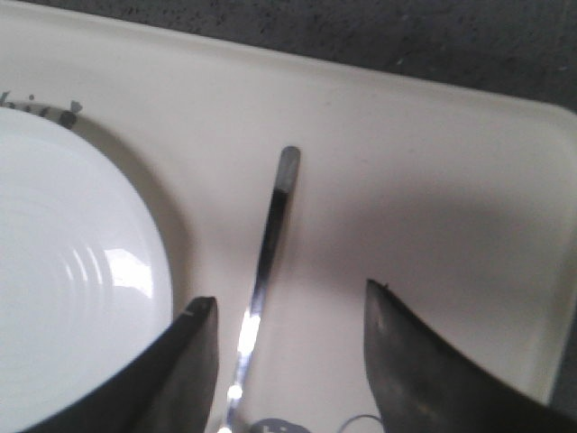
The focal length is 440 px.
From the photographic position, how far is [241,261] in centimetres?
21.5

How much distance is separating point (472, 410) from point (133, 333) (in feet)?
0.591

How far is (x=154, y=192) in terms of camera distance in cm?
21.4

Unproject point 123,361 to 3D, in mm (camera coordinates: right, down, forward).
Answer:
(-78, 75, 215)

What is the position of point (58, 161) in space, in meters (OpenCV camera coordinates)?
(-0.105, -0.021, 0.207)

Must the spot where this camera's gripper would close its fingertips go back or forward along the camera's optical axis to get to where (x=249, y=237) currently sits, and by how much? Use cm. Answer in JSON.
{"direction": "forward", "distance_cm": 9.8}

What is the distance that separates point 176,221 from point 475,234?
0.143 m

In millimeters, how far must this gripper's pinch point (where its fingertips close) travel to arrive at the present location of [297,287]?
99

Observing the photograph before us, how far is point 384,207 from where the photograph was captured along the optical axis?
0.695ft

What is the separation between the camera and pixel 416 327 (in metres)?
0.092

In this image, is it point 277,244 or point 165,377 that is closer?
point 165,377

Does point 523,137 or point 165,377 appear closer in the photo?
point 165,377

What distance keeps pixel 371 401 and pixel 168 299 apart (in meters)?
0.110

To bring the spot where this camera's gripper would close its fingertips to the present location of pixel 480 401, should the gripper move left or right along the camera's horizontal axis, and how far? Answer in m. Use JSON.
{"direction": "right", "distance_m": 0.026}

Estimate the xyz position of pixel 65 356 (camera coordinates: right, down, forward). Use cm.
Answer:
(-10.8, 7.4, 21.9)

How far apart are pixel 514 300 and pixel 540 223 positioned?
0.126 ft

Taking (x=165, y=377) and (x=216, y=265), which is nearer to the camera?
(x=165, y=377)

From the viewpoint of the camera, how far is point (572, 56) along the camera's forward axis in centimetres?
20.6

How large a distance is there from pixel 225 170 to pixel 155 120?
4.1 cm

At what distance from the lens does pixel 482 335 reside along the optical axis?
0.213m

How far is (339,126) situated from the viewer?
210 millimetres

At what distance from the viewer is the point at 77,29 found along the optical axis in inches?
8.17

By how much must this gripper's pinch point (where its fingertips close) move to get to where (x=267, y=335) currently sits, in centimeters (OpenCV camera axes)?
(-1.2, 3.1, 10.0)

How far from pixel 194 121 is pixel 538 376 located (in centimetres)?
20.0

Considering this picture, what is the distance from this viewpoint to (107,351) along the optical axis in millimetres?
217
